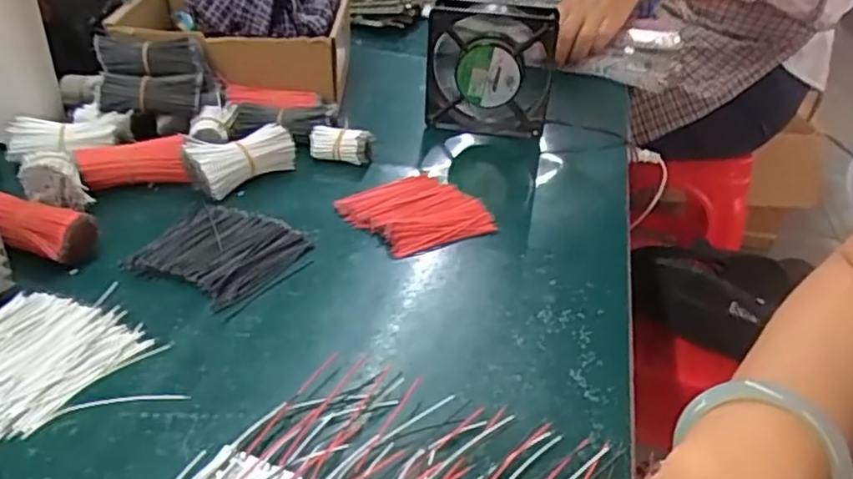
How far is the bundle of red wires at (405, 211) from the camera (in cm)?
52.1
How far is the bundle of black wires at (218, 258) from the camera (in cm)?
47.1
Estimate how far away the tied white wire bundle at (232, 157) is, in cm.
55.5
